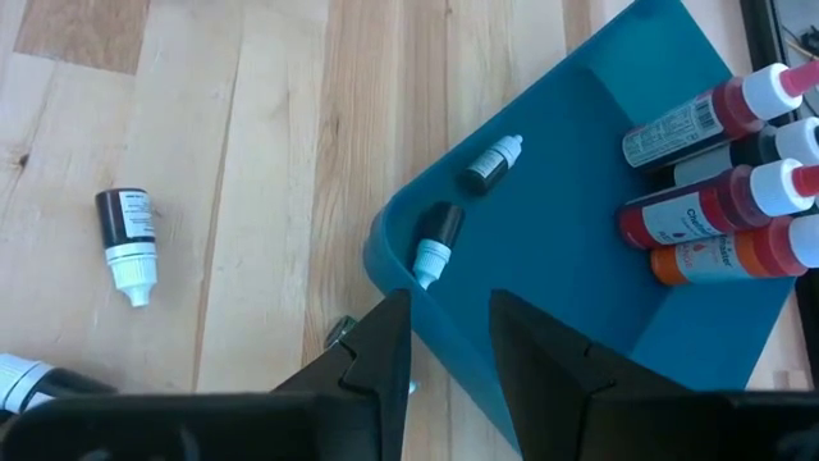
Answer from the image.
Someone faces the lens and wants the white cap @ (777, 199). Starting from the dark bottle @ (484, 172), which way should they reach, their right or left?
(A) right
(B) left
B

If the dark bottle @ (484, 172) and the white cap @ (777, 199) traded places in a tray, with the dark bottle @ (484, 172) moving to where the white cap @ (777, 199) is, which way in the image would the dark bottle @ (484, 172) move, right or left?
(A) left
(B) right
B

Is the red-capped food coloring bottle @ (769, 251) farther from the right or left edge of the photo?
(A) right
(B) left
B

